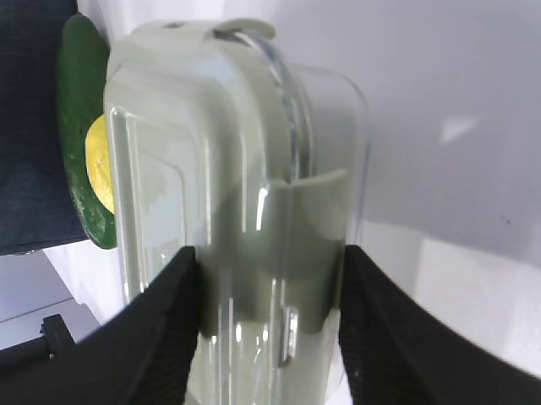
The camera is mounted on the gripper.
Query: So how far away from us is the box at (237,169) in this picture (centimetres)?
Result: About 9.4cm from the camera.
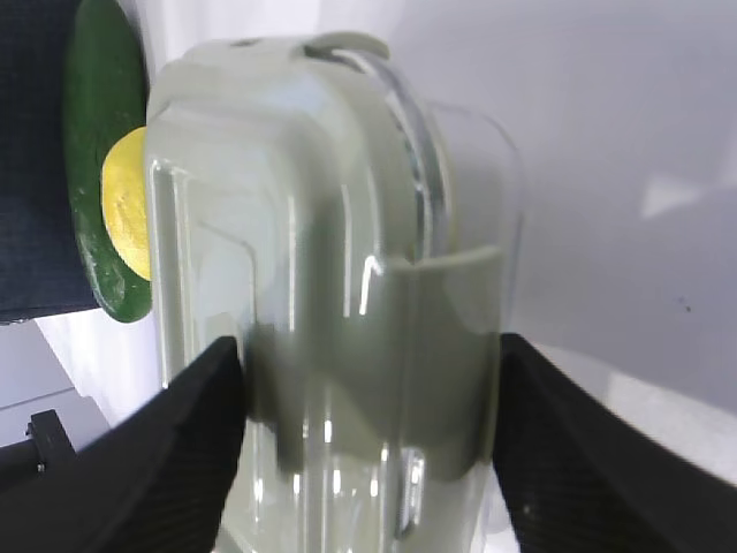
Query: So how far away from us is the lunch box at (324,255) in this picture (centimetres)?
Result: About 9.2cm from the camera.
